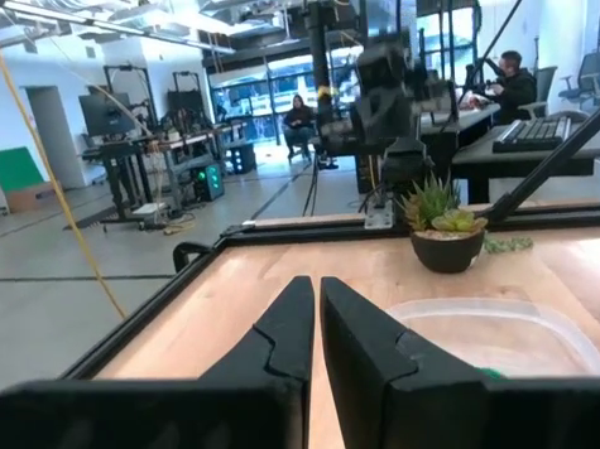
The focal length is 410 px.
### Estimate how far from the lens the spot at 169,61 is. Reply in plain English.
Estimated at 535 centimeters.

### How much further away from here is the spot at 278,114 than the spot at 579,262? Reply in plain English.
by 480 centimeters

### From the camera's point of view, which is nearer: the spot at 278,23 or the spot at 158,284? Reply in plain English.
Closer: the spot at 158,284

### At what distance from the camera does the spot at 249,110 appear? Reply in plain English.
I'd say 538 centimeters.

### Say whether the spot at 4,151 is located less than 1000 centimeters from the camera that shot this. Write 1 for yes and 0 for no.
1

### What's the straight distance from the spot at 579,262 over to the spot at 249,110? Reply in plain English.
Straight line: 516 centimeters.

